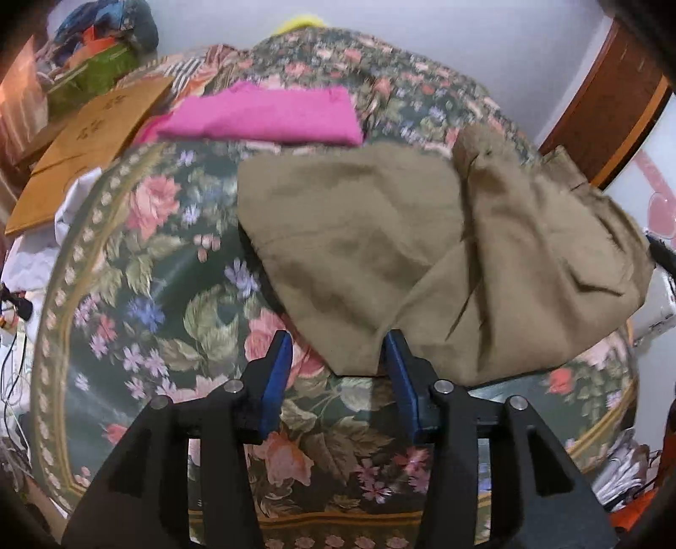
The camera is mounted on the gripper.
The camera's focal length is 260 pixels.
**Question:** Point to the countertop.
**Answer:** not found

**Question:** depth from camera for the pants at [423, 254]
(in centimeters)
**Answer:** 13.4

**Question:** Find the depth of the spot at [239, 351]. (in centimeters)
**Answer:** 14.6

**Question:** From where the camera sits, does the spot at [197, 77] lie nearer than the spot at [302, 120]?
**Answer:** no

